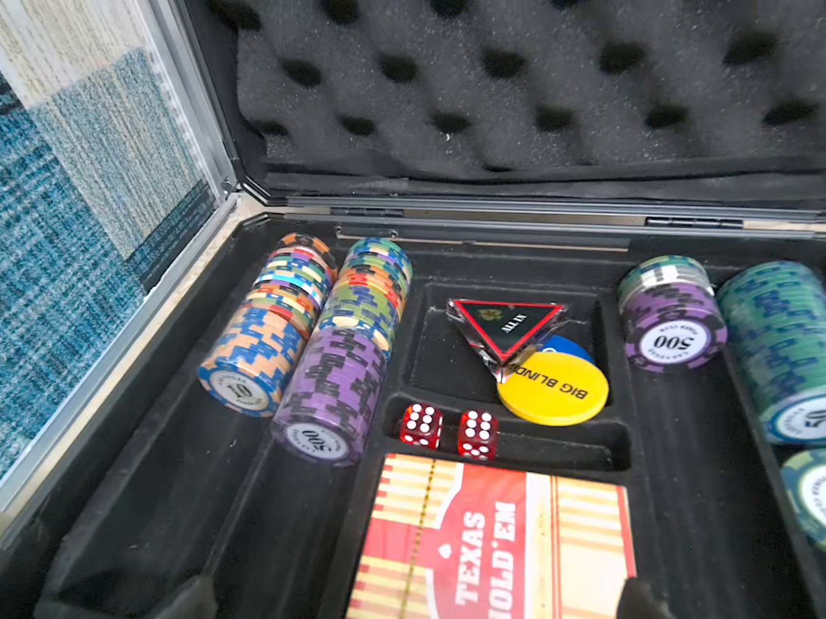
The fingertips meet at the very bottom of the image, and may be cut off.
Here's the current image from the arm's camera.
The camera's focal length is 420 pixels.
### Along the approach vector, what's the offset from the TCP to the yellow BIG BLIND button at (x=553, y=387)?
9.4 cm

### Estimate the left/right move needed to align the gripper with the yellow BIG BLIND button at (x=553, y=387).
right 5.9 cm

